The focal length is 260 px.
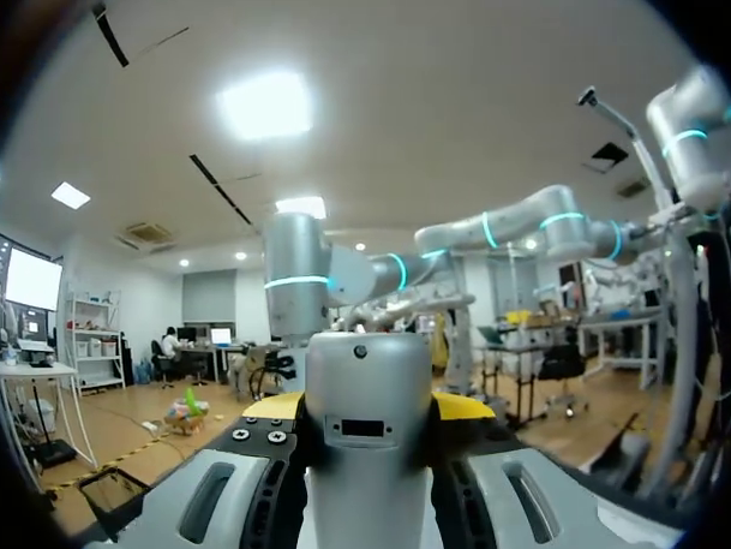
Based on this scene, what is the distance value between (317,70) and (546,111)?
1.944m

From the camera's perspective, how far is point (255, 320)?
15.838ft

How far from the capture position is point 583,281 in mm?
3662

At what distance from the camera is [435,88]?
1.499 metres

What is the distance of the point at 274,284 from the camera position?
1.139 feet

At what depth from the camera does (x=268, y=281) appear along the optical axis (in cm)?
35.5

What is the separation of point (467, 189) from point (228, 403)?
436.6 centimetres

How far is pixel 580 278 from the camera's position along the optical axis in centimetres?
378.6

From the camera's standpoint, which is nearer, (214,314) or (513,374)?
(513,374)

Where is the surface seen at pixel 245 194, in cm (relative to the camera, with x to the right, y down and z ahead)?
(-144.8, -98.0, 272.6)

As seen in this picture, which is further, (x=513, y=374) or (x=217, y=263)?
(x=217, y=263)

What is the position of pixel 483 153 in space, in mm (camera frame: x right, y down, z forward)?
(1228, -1299, 2269)

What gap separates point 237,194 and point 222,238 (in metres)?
1.491

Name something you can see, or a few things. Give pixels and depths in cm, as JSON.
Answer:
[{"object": "probe", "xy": [367, 463], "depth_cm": 6.8}]

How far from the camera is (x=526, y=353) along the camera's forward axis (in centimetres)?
174.9

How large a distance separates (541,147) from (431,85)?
1.481 metres

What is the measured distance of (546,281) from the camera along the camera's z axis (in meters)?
4.236

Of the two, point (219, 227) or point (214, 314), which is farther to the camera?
point (214, 314)
